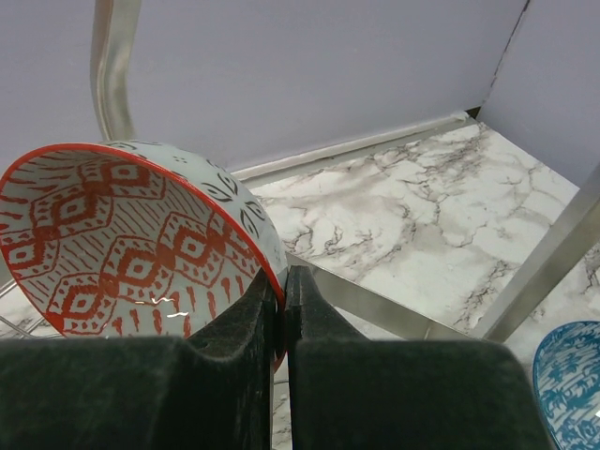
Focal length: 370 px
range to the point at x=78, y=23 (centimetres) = 25.5
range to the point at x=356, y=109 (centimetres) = 43.4
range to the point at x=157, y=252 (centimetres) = 17.3
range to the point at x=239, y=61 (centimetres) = 32.8
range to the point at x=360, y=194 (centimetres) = 38.3
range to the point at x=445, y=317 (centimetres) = 29.0
